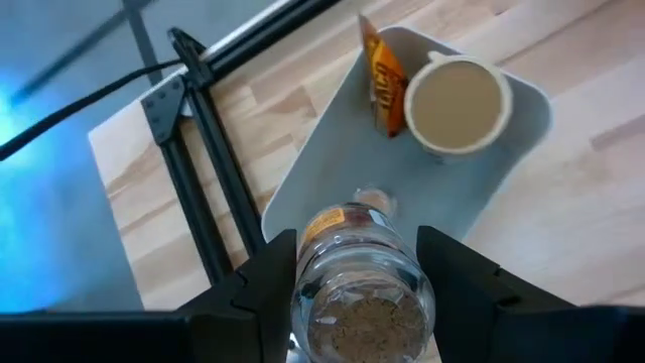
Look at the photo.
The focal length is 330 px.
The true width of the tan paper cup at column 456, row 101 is 6.0cm.
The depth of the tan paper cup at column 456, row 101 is 19.0cm.
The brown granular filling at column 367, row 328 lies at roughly 7.9cm from the camera.
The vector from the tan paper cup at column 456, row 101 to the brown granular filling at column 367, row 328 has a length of 15.4cm.
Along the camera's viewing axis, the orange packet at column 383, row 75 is 21.6cm out.
